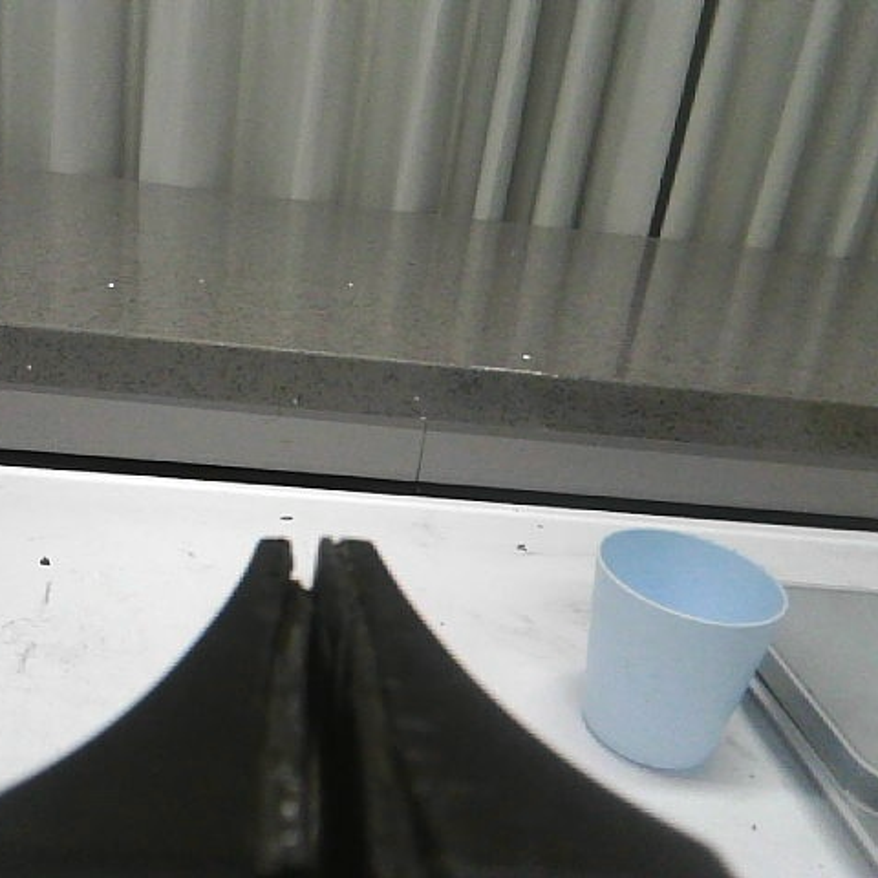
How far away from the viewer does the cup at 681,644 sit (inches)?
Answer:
14.0 in
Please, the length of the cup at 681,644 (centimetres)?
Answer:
10.3 cm
